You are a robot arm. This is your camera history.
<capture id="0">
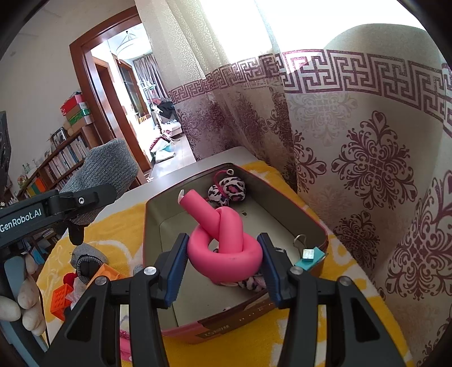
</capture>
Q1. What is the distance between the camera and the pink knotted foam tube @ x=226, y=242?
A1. about 10.3 centimeters

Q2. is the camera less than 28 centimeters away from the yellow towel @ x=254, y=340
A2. yes

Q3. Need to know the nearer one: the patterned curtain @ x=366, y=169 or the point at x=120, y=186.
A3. the point at x=120, y=186

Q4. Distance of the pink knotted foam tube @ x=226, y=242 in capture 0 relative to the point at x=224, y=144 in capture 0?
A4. about 50.4 centimeters

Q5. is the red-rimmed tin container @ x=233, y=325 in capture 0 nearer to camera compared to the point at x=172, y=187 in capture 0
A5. yes

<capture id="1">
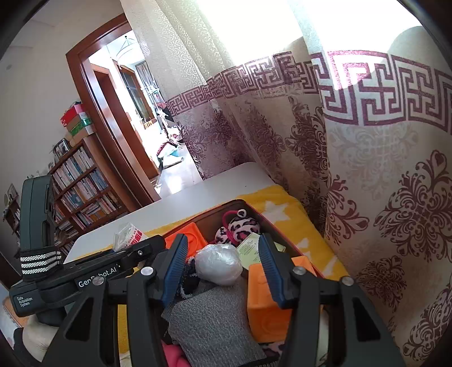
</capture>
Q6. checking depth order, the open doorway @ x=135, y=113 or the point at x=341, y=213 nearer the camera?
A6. the point at x=341, y=213

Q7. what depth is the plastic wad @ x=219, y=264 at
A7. about 13.5 centimeters

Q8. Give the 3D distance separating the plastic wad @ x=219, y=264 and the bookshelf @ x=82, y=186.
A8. about 181.0 centimeters

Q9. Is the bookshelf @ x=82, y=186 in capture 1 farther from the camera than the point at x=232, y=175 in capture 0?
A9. yes

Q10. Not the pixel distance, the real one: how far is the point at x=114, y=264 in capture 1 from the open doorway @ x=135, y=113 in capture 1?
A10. about 330.8 centimeters

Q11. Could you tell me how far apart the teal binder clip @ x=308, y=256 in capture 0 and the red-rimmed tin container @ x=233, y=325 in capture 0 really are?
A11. about 9.3 centimeters

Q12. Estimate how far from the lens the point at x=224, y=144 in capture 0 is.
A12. about 56.9 centimeters

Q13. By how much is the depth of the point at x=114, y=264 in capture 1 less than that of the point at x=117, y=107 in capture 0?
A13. 194.2 centimeters

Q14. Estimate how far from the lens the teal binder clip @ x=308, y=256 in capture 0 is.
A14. about 11.6 centimeters

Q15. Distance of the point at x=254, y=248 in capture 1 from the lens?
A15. about 18.4 centimeters

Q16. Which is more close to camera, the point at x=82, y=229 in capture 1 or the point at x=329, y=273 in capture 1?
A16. the point at x=329, y=273 in capture 1

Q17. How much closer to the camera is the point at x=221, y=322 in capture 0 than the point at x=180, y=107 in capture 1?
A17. 28.4 centimeters

